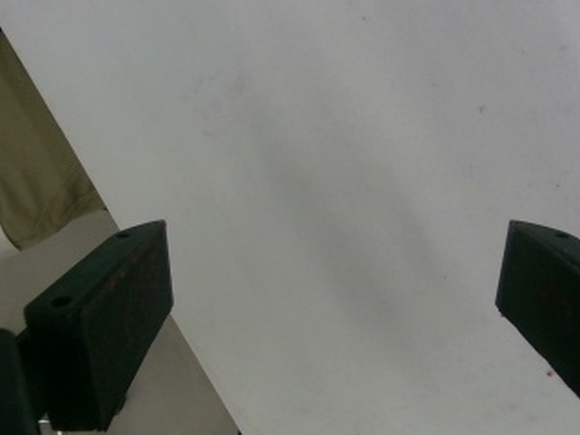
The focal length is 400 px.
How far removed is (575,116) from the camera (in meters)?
0.147

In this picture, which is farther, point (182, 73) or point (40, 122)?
point (40, 122)

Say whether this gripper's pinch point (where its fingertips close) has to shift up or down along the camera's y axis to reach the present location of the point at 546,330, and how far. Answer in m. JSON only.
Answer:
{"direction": "down", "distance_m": 0.018}

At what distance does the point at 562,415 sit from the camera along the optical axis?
163mm

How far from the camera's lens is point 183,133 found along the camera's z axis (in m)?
0.175

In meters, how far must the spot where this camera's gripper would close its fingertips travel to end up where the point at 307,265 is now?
0.064

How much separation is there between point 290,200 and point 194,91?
0.063 m

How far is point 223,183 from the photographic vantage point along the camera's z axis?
0.176 metres

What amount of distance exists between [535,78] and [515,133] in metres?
0.021

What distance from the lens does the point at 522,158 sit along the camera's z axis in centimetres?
15.3

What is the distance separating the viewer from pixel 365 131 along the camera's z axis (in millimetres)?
162

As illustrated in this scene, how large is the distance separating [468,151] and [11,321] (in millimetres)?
1141

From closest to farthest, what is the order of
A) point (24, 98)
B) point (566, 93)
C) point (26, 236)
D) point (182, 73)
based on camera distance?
point (566, 93)
point (182, 73)
point (24, 98)
point (26, 236)

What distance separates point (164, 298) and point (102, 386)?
29 millimetres

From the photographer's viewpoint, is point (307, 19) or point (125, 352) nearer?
point (125, 352)

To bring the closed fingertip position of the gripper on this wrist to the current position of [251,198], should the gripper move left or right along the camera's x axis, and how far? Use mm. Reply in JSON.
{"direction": "left", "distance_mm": 28}

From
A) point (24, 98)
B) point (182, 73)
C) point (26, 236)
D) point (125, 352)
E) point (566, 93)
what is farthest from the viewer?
point (26, 236)

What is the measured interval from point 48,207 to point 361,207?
11.13 inches

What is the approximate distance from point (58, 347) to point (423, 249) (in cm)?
13.8

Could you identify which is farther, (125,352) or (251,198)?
(251,198)

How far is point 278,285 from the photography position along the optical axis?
0.178m

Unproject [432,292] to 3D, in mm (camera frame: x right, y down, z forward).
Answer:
(61, 32, 166)

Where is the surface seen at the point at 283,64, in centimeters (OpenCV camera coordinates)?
(-0.2, -6.4, 16.4)

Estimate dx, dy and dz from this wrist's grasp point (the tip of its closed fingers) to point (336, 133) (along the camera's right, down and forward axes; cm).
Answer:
(0.9, -4.1, 5.2)

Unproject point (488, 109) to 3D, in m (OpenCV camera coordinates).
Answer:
(0.078, -0.042, 0.152)

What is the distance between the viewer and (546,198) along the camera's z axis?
153mm

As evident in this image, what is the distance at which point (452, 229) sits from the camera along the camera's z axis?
16.1 centimetres
